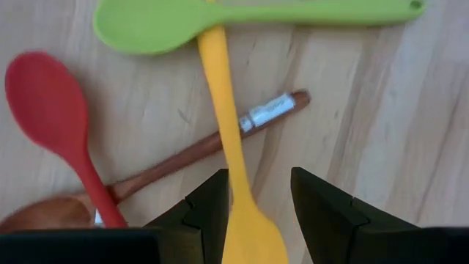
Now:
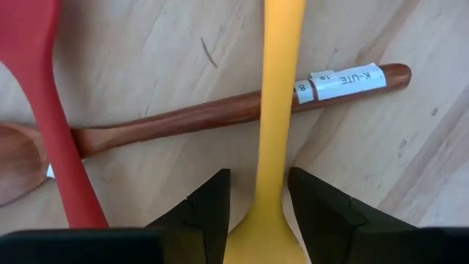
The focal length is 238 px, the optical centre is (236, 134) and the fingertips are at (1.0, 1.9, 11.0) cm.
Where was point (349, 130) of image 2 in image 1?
[287, 139]
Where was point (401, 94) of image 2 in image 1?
[311, 108]
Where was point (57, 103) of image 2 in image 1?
[96, 172]
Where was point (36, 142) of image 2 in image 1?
[84, 203]
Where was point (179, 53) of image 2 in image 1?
[165, 122]
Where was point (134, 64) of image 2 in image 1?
[138, 136]
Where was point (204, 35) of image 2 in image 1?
[179, 107]
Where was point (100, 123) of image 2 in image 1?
[124, 178]
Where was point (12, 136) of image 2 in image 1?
[68, 203]
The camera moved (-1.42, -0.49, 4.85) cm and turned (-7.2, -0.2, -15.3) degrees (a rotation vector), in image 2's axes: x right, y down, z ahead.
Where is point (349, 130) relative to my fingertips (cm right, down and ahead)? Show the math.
Match in image 1: (287, 139)
Lens distortion: small
With the camera's turn undone = (287, 139) rotated by (7.2, 0.2, 15.3) degrees = (289, 123)
Shift in x = 289 - 349 = -60 px
Pixels from centre = 289 - 236 = 53 px
Depth = (focal length * move right - pixels from centre * move ahead) / shift = (238 * (-1.42) - 53 * 4.85) / (-60) = (-337.96 - 257.05) / (-60) = -595.01 / (-60) = 9.9 cm
Right of the camera = (x - centre x) * depth / focal length = (349 - 236) * 9.9 / 238 = 4.7 cm
Down from the camera = (y - centre y) * depth / focal length = (130 - 134) * 9.9 / 238 = -0.2 cm
Offset = (right, down, depth) - fingertips = (4.7, -0.2, 9.9) - (1.0, 1.9, 11.0) = (3.7, -2.1, -1.1) cm
Would closing now pinch that exact spot? no
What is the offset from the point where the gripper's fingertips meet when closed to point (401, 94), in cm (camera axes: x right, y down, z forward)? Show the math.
Match in image 1: (311, 108)
Lens distortion: small
With the camera's turn undone = (311, 108) rotated by (7.2, 0.2, 15.3) degrees = (321, 99)
Shift in x = 321 - 401 = -80 px
Pixels from centre = 321 - 236 = 85 px
Depth = (focal length * move right - pixels from centre * move ahead) / shift = (238 * (-1.42) - 85 * 4.85) / (-80) = (-337.96 - 412.25) / (-80) = -750.21 / (-80) = 9.4 cm
Right of the camera = (x - centre x) * depth / focal length = (401 - 236) * 9.4 / 238 = 6.5 cm
Down from the camera = (y - centre y) * depth / focal length = (94 - 134) * 9.4 / 238 = -1.6 cm
Offset = (right, down, depth) - fingertips = (6.5, -1.6, 9.4) - (1.0, 1.9, 11.0) = (5.5, -3.5, -1.6) cm
Would closing now pinch that exact spot? no
